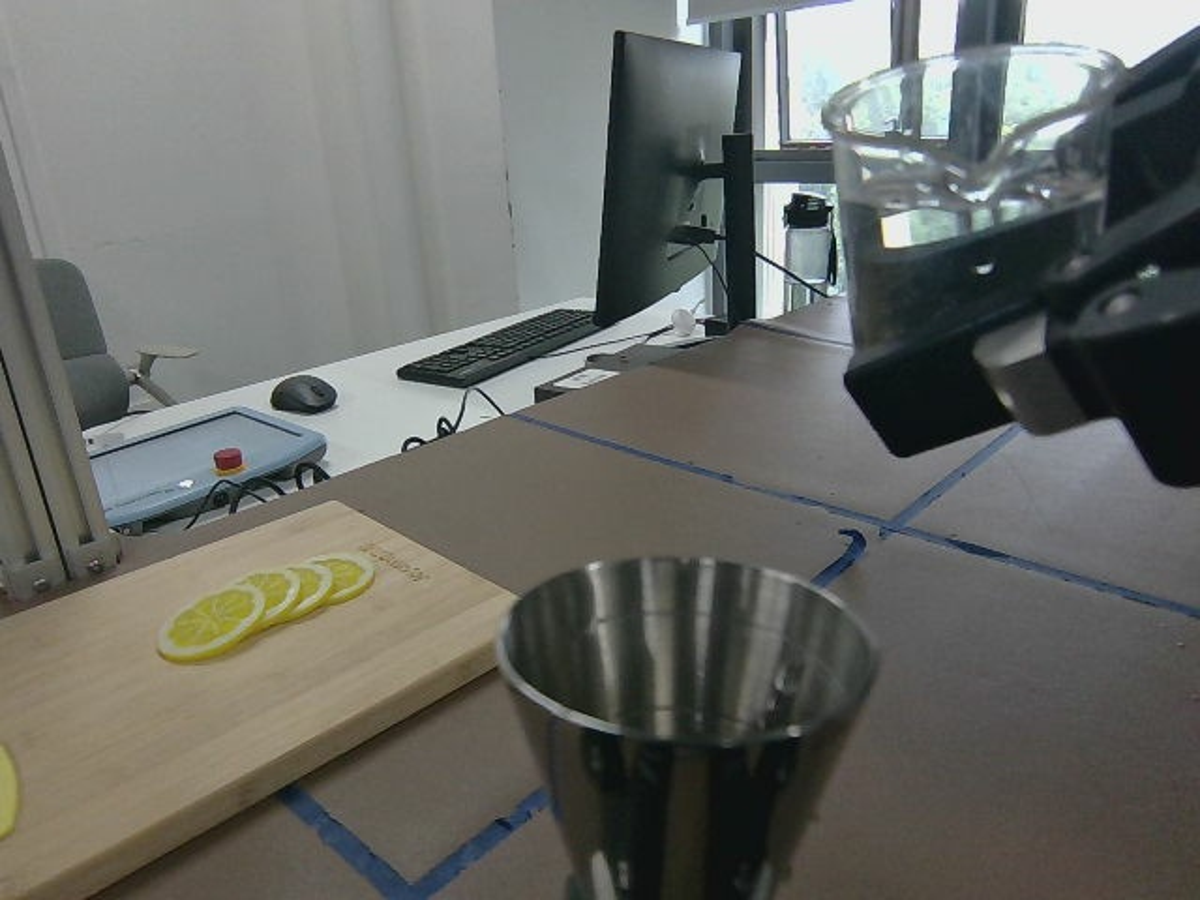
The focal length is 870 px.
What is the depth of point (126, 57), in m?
2.24
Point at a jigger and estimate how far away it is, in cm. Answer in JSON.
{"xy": [689, 692], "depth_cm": 13.3}
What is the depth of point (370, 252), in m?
2.75
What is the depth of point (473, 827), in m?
0.36
